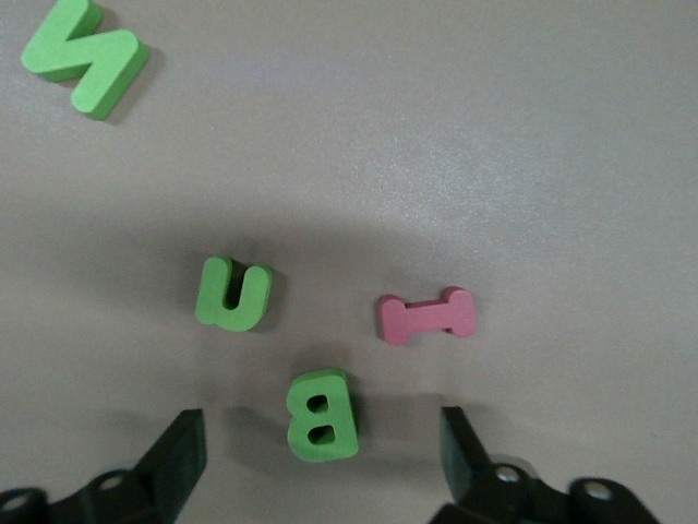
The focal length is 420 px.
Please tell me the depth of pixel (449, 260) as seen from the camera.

~15.0 centimetres

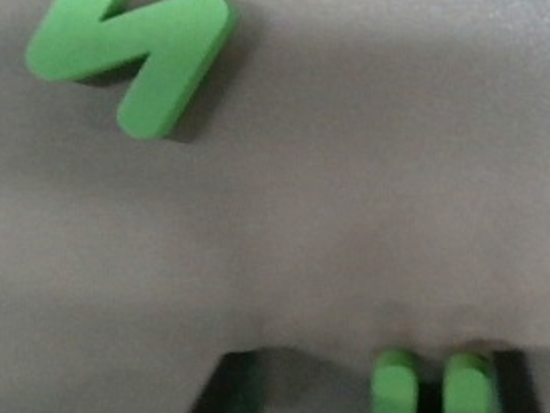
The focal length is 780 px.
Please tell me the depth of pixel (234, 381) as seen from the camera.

~15.4 centimetres

